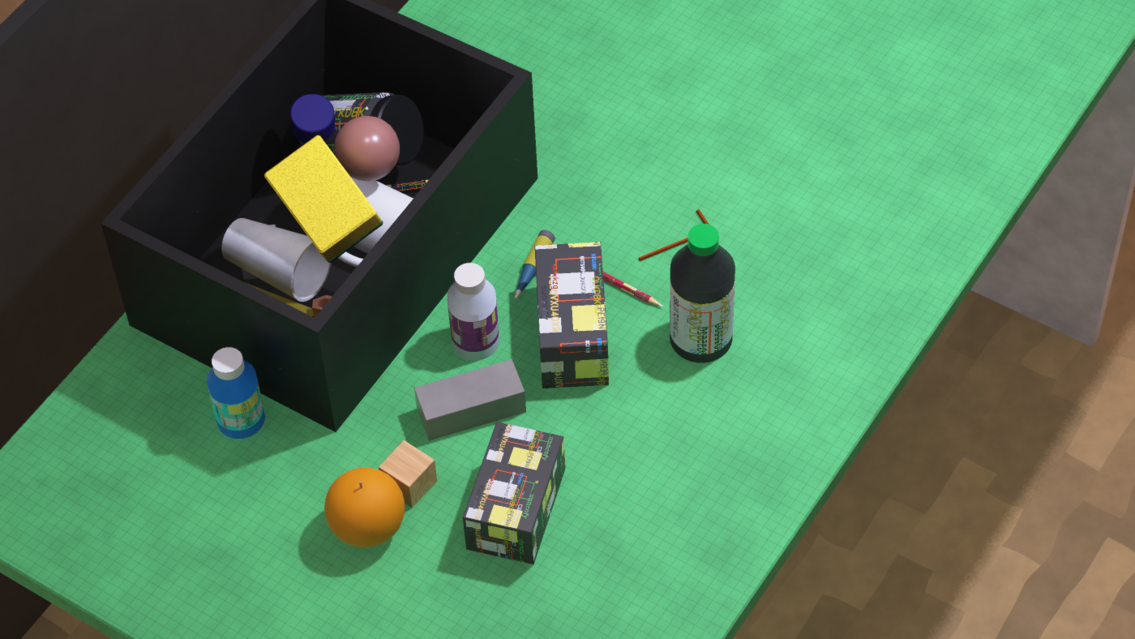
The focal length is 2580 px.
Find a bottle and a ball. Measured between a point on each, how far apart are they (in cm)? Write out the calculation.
Bottle: pixel (701, 297), depth ≈ 252.6 cm
Ball: pixel (367, 147), depth ≈ 260.5 cm
Offset across the image ≈ 36.6 cm
Depth offset = 260.5 − 252.6 = 7.9 cm
Total distance = √(offset across the image² + depth offset²) = √(36.6² + 7.9²) = 37.4 cm
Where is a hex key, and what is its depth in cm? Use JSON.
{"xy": [673, 244], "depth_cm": 270.2}
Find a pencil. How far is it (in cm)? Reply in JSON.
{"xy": [630, 289], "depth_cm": 266.4}
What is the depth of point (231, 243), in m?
2.62
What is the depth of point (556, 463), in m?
2.49
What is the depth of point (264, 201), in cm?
275.3
